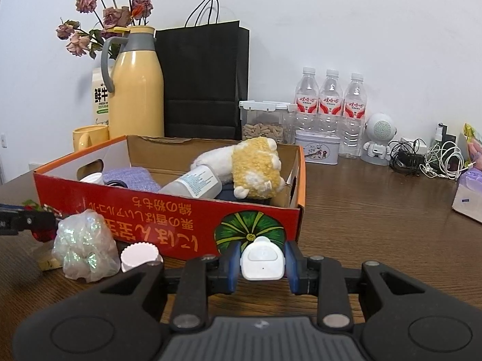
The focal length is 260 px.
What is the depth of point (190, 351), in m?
0.04
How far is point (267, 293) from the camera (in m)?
0.20
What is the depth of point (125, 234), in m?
0.22
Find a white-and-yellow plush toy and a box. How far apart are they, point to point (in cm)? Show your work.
White-and-yellow plush toy: at (255, 159), depth ~ 27.6 cm
Box: at (186, 228), depth ~ 20.7 cm
Offset across the image ~ 8.6 cm
Depth offset = 27.6 - 20.7 = 6.9 cm
Distance = sqrt(offset across the image**2 + depth offset**2) = sqrt(8.6**2 + 6.9**2) = 11.0 cm
